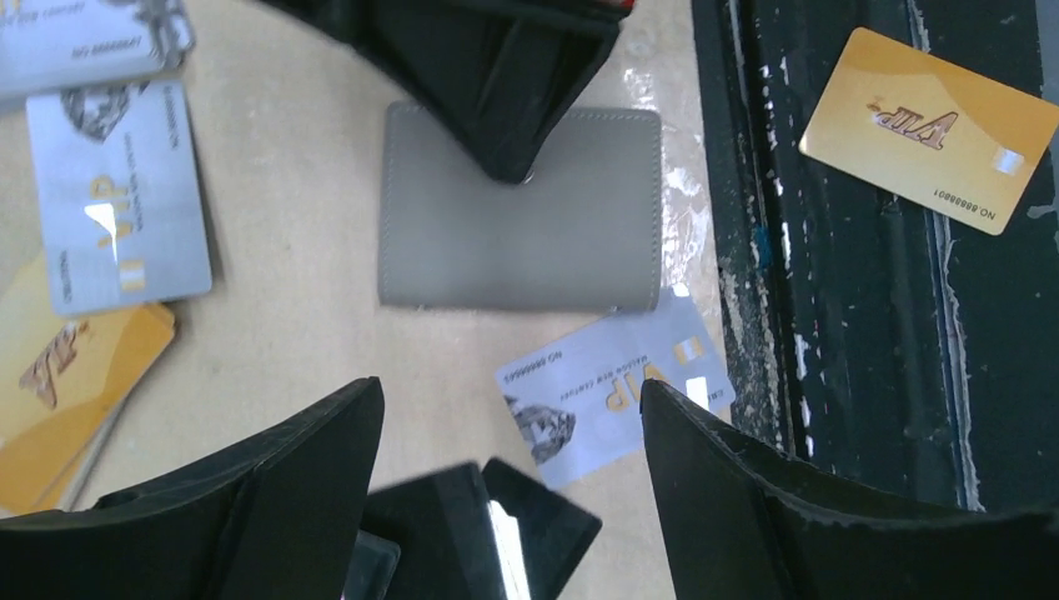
Input: What is the true length of the silver VIP card at <123, 225>, not its size in pixels, in cm? Tell me briefly.
Output: Tip to tip, the silver VIP card at <123, 225> measures about 8.5 cm.
Input: What's the depth of the silver VIP card at <123, 225> in this frame, in cm? Tell me briefly.
Output: The camera is separated from the silver VIP card at <123, 225> by 19.8 cm.
